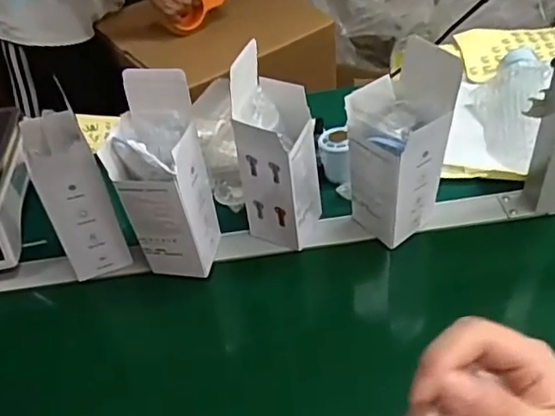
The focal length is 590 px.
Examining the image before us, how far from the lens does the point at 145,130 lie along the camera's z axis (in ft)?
2.042

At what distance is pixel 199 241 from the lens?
68.7cm

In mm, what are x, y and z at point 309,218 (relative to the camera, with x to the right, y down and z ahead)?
(40, 13, 733)

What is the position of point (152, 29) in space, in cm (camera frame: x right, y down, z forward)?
(-24.5, -35.0, 116.6)

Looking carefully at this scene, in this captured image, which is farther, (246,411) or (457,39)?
(457,39)

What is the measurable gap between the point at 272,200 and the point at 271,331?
0.747ft

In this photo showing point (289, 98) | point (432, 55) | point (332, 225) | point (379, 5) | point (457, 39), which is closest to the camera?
point (432, 55)

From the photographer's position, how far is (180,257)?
0.699m

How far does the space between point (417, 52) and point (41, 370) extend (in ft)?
2.619

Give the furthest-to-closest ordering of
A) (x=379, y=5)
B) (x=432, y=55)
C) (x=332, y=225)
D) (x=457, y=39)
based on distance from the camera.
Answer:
(x=379, y=5), (x=457, y=39), (x=332, y=225), (x=432, y=55)

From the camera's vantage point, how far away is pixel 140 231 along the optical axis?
0.683 m

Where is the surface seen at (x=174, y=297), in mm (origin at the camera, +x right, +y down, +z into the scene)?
(-138, 121, 799)

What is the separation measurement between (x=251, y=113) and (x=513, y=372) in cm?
44.6

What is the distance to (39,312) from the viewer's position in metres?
0.997

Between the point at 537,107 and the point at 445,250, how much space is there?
0.224m

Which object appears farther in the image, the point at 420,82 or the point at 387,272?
the point at 387,272

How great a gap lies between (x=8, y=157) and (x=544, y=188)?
661mm

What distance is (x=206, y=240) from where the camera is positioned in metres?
0.706

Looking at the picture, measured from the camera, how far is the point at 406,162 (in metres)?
0.620

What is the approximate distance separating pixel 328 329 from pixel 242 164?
30.2 cm

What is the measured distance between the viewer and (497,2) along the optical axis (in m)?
1.584

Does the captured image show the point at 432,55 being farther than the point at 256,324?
No

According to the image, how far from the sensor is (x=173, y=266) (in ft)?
2.332
